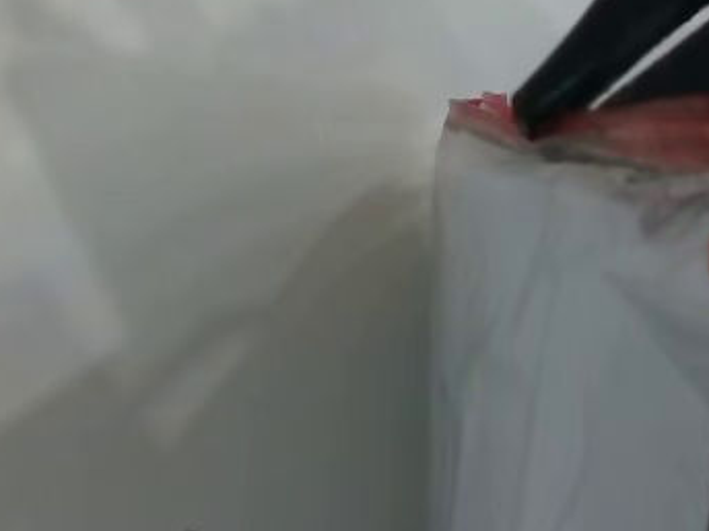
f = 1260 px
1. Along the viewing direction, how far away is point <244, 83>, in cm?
That's 35.6 centimeters.
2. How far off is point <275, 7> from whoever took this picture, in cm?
Approximately 37.5 centimeters.
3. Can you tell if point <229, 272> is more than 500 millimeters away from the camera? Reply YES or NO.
NO.
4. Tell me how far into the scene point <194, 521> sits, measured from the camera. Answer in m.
0.297 meters, roughly.
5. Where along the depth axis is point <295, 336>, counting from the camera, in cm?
Somewhere near 33.7 centimeters.
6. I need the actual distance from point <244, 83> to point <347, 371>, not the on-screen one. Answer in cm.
Close to 8.7 centimeters.
